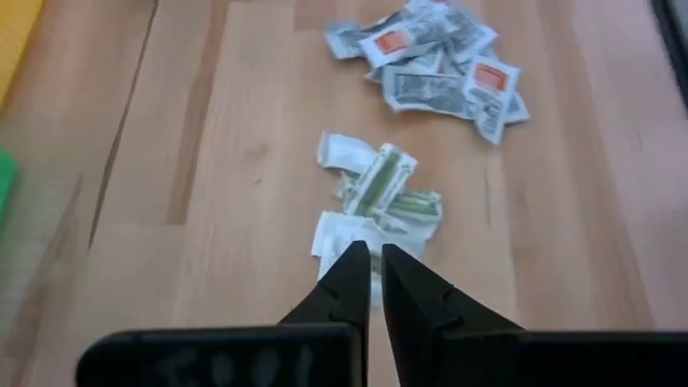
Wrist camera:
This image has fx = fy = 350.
Q: Is it true that the white packet @ x=492, y=75 is anywhere but the right half of the image?
A: yes B: no
A: B
Q: To centre the white packet @ x=492, y=75 in the frame, would a right or left pan of the camera help?
A: right B: left
A: A
